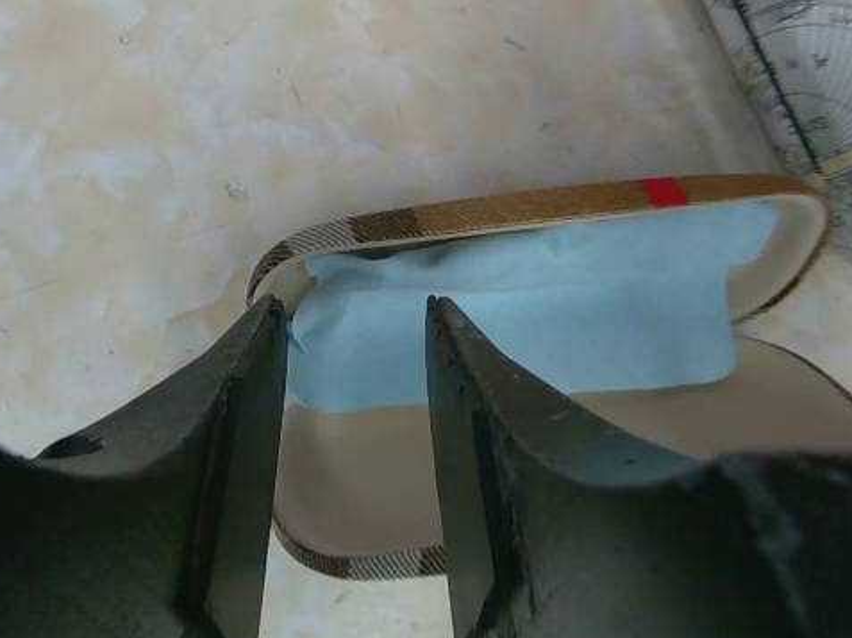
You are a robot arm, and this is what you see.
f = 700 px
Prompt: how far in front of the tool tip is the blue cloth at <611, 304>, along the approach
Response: 3.5cm from the fingertips.

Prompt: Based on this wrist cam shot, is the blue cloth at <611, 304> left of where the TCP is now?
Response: No

